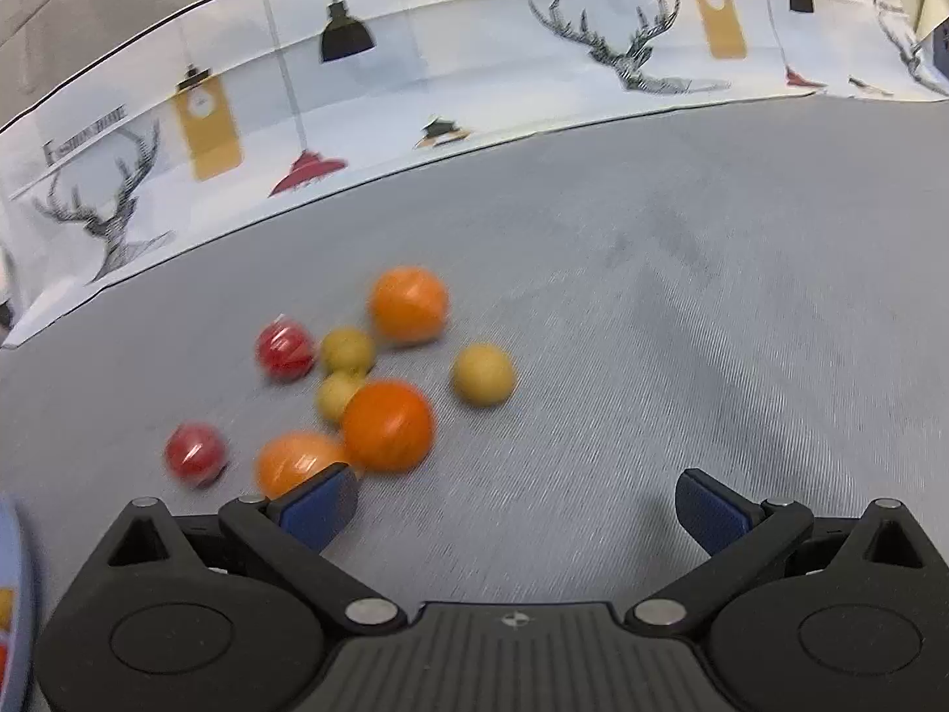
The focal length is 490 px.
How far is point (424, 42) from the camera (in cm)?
41.6
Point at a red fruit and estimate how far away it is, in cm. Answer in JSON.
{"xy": [284, 343], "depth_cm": 22.1}
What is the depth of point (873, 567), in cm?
5.6
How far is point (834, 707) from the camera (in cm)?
3.4
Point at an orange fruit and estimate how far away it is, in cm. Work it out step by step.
Pixel: (389, 423)
Edge pixels: (387, 380), (387, 472)
Span in pixels = 472 - 380 = 92 px
Physical span ≈ 3.5 cm
Distance = focal length × physical span / span in pixels = 490 × 3.5 / 92 = 18.6 cm
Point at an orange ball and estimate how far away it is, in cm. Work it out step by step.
Pixel: (407, 298)
Edge pixels: (369, 306), (448, 306)
Span in pixels = 448 - 369 = 79 px
Physical span ≈ 3.8 cm
Distance = focal length × physical span / span in pixels = 490 × 3.8 / 79 = 23.6 cm
